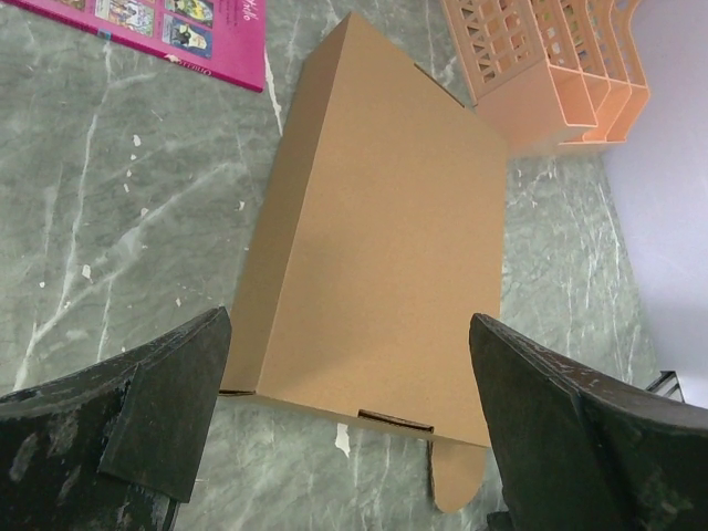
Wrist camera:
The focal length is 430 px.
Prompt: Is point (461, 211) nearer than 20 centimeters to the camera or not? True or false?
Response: false

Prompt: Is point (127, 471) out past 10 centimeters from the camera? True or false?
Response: false

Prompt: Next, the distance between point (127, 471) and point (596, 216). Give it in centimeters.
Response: 69.3 centimeters

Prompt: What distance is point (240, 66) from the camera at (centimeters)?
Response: 30.0 centimeters

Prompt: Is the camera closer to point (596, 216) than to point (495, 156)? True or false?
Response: false

